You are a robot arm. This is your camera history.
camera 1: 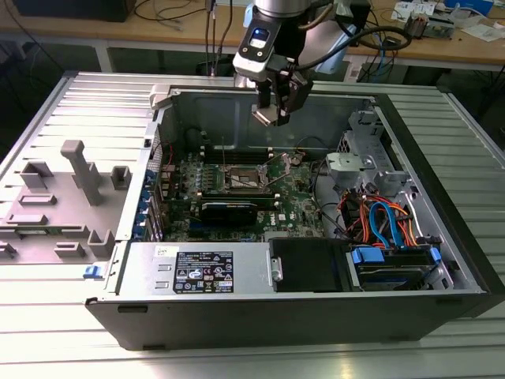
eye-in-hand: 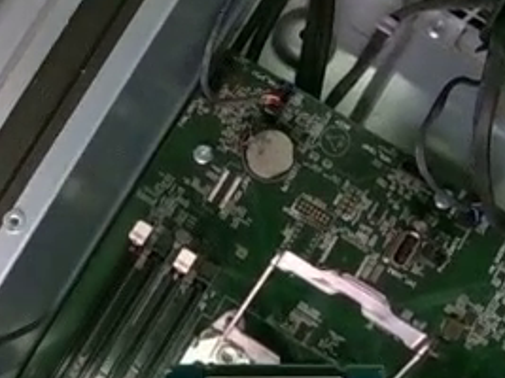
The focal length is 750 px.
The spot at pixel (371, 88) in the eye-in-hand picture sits 13.0 inches from the camera.
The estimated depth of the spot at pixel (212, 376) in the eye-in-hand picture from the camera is 5.9 inches.
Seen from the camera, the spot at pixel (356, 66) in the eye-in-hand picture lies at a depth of 12.9 inches.
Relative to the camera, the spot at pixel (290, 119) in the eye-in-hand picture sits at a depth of 12.3 inches.
